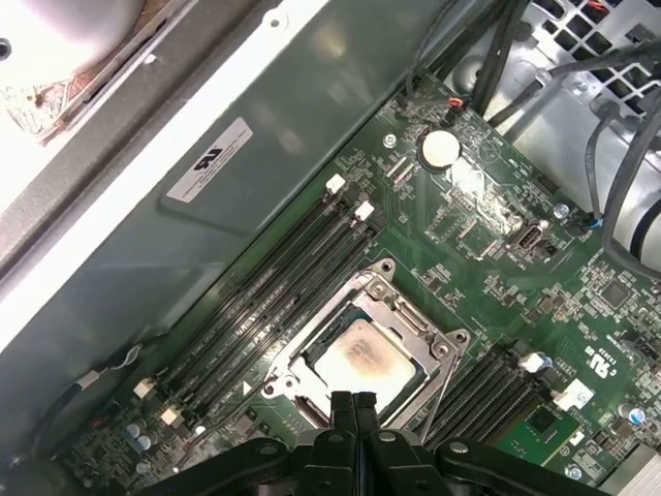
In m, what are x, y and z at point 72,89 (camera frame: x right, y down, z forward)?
(-0.159, -0.102, 0.252)

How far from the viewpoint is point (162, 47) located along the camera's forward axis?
7.9 cm

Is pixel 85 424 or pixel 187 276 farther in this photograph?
pixel 85 424

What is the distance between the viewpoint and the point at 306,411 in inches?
8.61

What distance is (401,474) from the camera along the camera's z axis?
9.4cm

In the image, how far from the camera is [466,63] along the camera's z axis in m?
0.242

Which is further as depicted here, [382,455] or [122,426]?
[122,426]

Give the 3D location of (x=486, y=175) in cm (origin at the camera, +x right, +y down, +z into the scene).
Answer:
(8.7, -4.3, 22.5)

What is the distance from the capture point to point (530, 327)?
0.221 m

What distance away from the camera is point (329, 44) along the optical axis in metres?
0.123

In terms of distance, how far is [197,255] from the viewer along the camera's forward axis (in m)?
0.176

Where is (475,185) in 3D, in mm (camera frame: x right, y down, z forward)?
(81, -37, 225)

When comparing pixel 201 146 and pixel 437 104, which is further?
pixel 437 104

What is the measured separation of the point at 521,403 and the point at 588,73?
186 mm

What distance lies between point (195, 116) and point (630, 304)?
242 millimetres

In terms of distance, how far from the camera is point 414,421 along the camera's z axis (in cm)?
22.1

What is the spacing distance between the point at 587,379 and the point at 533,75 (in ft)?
0.577

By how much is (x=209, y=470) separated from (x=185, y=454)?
0.501 feet

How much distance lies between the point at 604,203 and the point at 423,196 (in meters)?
0.106

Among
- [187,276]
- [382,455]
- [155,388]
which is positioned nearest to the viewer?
[382,455]

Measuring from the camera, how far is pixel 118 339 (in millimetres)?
185

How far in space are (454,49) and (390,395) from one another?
0.202 m

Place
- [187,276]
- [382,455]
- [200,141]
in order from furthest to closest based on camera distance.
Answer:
[187,276] → [382,455] → [200,141]
